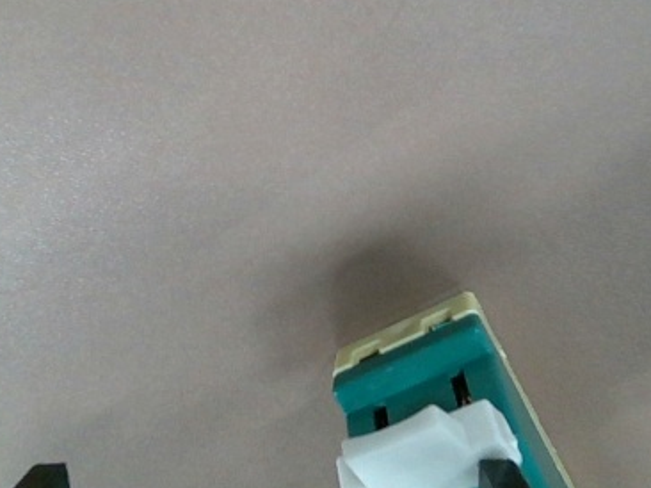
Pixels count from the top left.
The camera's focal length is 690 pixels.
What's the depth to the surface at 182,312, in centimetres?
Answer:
I'd estimate 20.8 cm.
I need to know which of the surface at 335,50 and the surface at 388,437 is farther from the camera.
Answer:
I'd go with the surface at 335,50.
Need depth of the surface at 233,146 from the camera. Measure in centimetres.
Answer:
19.3 cm, roughly.
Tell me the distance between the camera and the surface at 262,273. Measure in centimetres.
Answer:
It's 20.2 cm away.
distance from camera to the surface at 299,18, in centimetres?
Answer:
I'd estimate 18.2 cm.
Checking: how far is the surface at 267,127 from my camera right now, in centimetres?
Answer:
Its depth is about 19.1 cm.
